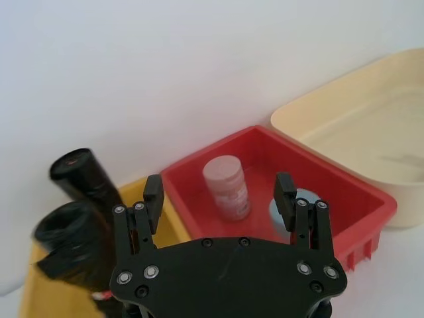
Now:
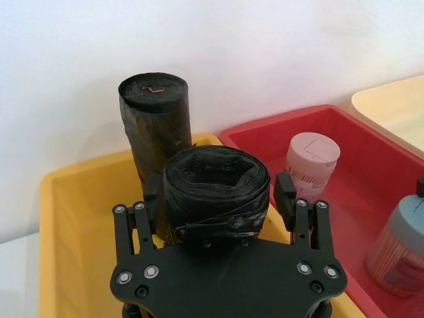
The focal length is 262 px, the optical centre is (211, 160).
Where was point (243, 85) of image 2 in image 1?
[162, 134]
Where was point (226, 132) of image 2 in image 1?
[163, 171]
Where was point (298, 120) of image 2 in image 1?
[227, 145]
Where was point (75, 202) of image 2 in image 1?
hidden
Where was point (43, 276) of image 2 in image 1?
[20, 302]
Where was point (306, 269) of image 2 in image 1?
on the gripper
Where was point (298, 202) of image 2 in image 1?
on the gripper
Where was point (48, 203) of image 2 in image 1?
[32, 253]
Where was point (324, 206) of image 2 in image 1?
on the gripper
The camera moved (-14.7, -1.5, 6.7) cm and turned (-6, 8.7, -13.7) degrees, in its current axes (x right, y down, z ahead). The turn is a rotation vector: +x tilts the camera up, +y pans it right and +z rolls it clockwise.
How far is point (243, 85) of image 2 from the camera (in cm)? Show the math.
Same point in image 1: (162, 134)
Lens distortion: small
Without the rotation = (162, 134) rotated by (6, -8.7, 13.7) degrees = (130, 88)
Parallax in x = 130 − 243 = -113 px
Pixels from centre = 130 − 211 = -81 px
Depth = (focal length × move right − pixels from centre × move ahead) / parallax = (262 × (-14.7) − (-81) × 6.7) / (-113) = (-3851.4 − (-542.7)) / (-113) = -3308.7 / (-113) = 29.3 cm
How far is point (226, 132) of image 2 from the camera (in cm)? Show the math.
Same point in image 1: (163, 171)
Lens distortion: small
Without the rotation = (163, 171) rotated by (6, -8.7, 13.7) degrees = (123, 127)
Parallax in x = 123 − 226 = -103 px
Pixels from centre = 123 − 211 = -88 px
Depth = (focal length × move right − pixels from centre × move ahead) / parallax = (262 × (-14.7) − (-88) × 6.7) / (-103) = (-3851.4 − (-589.6)) / (-103) = -3261.8 / (-103) = 31.7 cm
